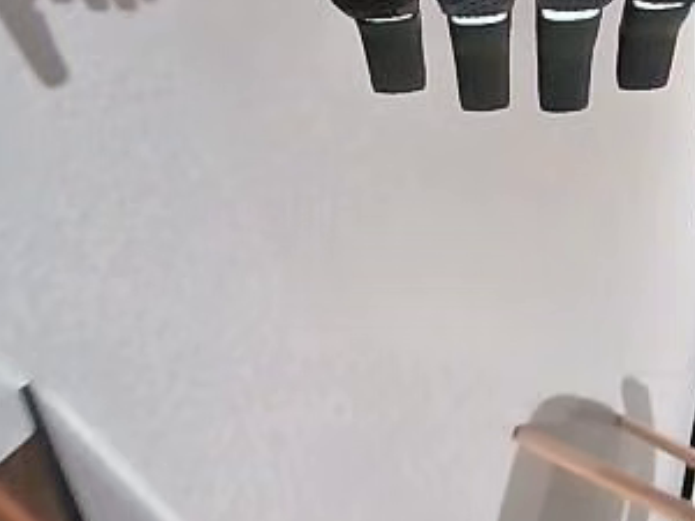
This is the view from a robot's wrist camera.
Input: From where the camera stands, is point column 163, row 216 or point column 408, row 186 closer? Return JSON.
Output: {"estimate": "point column 163, row 216"}
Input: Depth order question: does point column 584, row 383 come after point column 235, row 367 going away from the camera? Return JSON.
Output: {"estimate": true}
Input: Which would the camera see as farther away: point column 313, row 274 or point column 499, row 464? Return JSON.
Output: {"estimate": "point column 499, row 464"}
